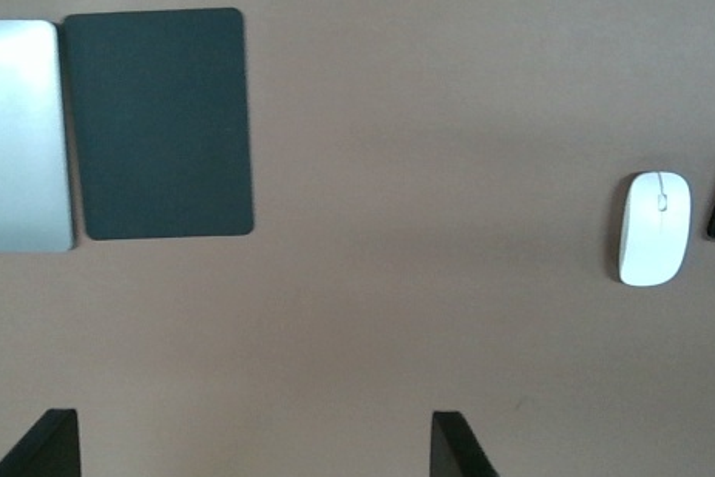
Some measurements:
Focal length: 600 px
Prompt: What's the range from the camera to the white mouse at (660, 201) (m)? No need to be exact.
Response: 0.55 m.

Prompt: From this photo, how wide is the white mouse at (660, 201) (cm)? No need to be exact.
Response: 6 cm.

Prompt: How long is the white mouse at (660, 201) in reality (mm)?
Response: 109 mm.

